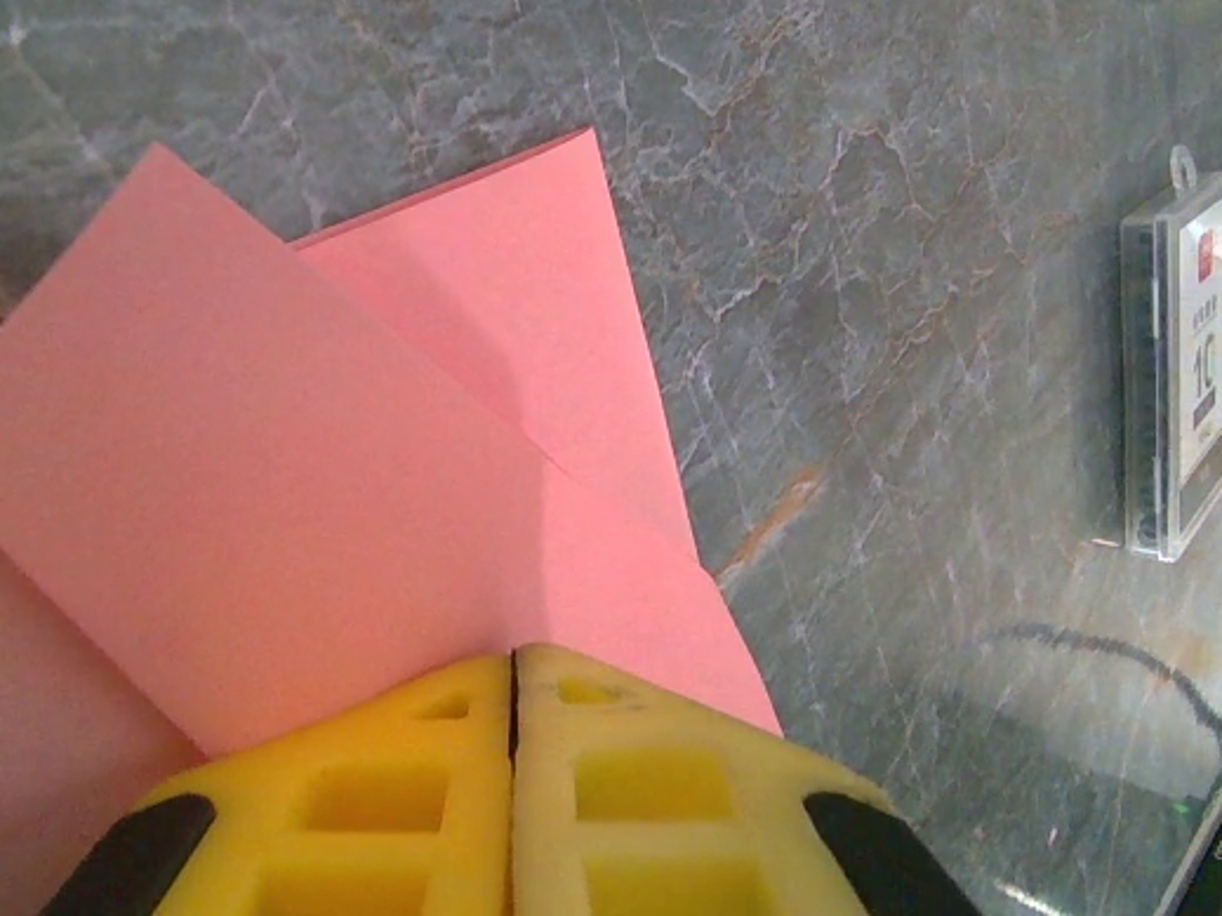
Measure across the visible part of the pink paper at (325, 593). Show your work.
True size ≈ 3.6 cm
Endpoints: (205, 749), (475, 401)
Size in pixels = √((475 - 205)² + (749 - 401)²) = 440 px
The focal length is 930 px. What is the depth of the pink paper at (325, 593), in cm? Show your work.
Depth = focal length × true size / size in pixels = 930 × 3.6 / 440 = 7.6 cm
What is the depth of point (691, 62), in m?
0.110
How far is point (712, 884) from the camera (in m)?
0.058
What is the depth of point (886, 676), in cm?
15.6
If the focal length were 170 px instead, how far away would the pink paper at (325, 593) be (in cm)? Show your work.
Depth = focal length × true size / size in pixels = 170 × 3.6 / 440 = 1.4 cm
